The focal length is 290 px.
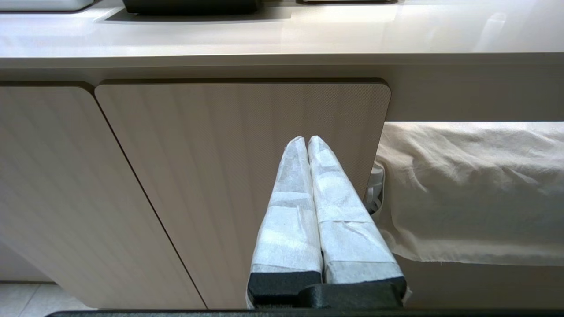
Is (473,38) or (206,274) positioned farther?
(206,274)

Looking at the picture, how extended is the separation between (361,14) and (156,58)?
328mm

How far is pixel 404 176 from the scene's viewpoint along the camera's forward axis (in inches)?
26.44

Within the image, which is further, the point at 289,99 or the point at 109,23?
the point at 109,23

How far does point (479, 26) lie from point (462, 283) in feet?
2.265

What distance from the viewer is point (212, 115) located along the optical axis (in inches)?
16.33

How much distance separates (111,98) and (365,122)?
14.21 inches

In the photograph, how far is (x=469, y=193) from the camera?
26.96 inches

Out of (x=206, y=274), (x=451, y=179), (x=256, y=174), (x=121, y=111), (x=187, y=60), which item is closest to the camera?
(x=187, y=60)

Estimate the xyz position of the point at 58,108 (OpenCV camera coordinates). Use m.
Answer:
(-0.328, -0.079, 0.416)

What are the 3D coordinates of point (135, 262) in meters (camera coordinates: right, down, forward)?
(-0.385, 0.260, 0.743)

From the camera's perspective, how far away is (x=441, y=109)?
415mm

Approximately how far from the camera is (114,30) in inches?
17.22

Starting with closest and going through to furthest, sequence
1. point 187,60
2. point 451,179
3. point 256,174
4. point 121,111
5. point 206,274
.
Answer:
point 187,60 → point 121,111 → point 256,174 → point 451,179 → point 206,274

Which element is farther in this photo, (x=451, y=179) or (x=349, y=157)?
(x=451, y=179)

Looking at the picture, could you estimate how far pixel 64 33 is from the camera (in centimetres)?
43.2

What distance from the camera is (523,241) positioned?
0.704 m

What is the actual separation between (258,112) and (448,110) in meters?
0.277

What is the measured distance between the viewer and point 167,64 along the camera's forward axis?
36.8cm

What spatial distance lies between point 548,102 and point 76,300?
1.432m

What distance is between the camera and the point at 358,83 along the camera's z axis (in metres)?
0.375

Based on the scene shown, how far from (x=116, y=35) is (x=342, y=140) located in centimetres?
37.2

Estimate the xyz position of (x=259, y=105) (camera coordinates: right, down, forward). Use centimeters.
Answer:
(-3.2, -8.0, 40.0)
